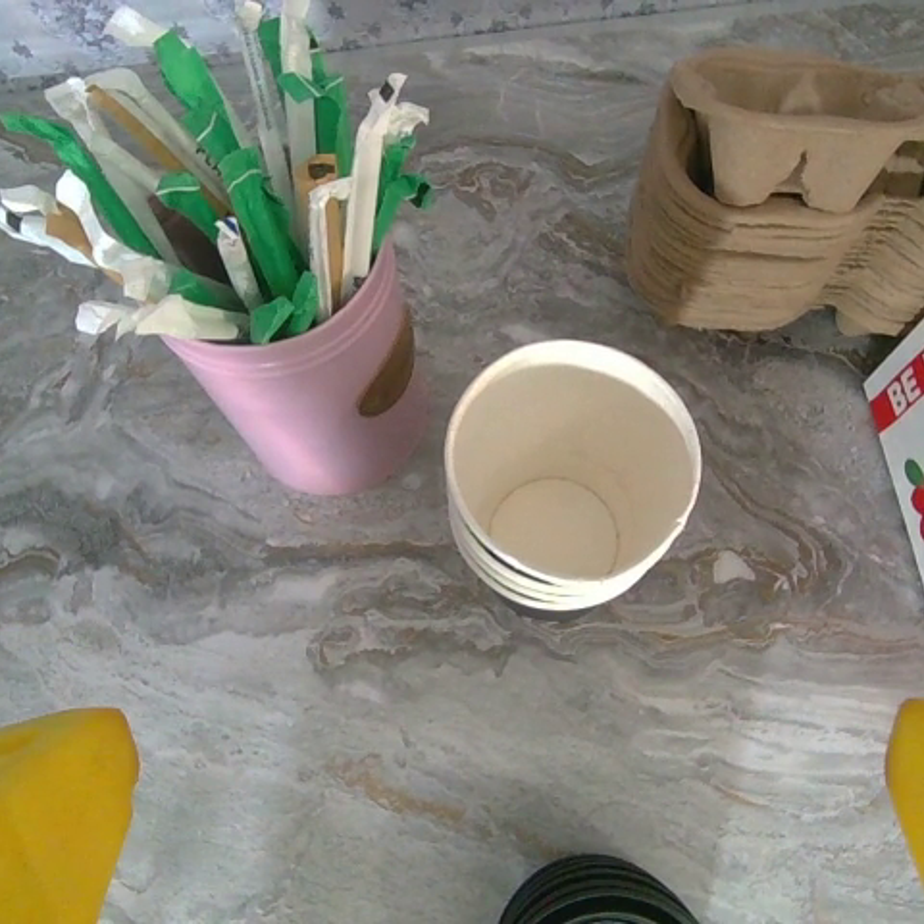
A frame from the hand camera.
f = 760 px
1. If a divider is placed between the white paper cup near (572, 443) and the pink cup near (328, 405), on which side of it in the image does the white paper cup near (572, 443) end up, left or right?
right
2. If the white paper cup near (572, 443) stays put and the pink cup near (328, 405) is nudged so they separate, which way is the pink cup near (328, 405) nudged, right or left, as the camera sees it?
left
